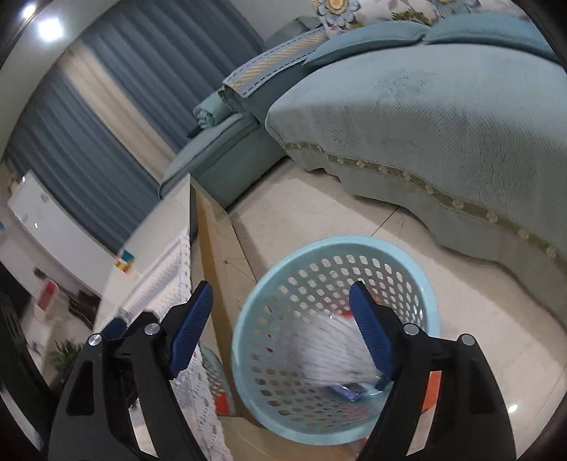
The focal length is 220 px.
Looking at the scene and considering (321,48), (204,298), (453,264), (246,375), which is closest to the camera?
(204,298)

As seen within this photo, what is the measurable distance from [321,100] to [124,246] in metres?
1.212

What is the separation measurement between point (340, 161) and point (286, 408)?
67.4 cm

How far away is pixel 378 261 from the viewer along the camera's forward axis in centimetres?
26.6

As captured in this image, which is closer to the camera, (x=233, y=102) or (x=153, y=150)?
(x=233, y=102)

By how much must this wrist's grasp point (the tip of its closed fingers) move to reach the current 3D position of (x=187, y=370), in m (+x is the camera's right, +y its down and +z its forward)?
(-0.114, 0.130, 0.074)

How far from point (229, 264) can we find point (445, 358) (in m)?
0.608

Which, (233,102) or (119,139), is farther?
(119,139)

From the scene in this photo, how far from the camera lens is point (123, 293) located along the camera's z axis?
532 mm

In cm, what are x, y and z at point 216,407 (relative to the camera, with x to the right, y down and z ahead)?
(-6.8, 18.0, 16.0)

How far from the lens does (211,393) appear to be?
0.173 m

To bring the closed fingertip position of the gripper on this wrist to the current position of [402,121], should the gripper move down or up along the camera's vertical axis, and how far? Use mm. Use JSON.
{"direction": "up", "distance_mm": 246}

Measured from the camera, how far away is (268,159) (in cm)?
128.4

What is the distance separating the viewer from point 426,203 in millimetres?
443

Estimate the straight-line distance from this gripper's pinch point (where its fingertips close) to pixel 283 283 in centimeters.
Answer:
21.4

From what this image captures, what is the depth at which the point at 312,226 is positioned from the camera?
86.0 cm

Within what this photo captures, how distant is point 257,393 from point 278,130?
1004 millimetres

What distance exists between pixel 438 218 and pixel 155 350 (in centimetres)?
55.7

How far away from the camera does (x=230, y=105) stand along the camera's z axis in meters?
1.209

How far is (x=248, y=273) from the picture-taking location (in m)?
0.706

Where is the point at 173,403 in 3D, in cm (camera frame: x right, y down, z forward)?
(-3.0, 4.7, 4.0)

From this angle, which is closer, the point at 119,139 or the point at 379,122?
the point at 379,122

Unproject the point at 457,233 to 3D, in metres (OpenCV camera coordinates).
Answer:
(0.404, 0.007, 0.388)

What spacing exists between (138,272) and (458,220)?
0.856 m

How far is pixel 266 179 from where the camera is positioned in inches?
53.23

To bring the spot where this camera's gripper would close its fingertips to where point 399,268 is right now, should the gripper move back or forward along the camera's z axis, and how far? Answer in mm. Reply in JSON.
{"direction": "forward", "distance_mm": 101}

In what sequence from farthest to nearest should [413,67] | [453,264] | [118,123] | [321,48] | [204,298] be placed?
[118,123] > [321,48] > [453,264] > [413,67] > [204,298]
